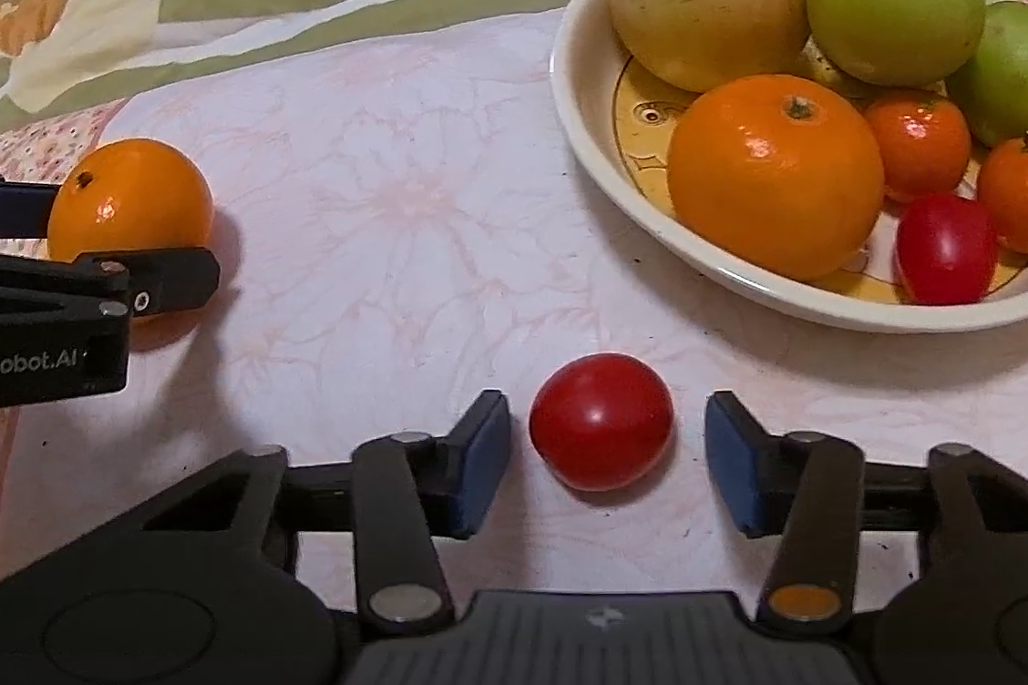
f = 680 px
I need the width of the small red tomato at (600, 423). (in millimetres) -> 28
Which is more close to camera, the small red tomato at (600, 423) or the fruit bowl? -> small red tomato
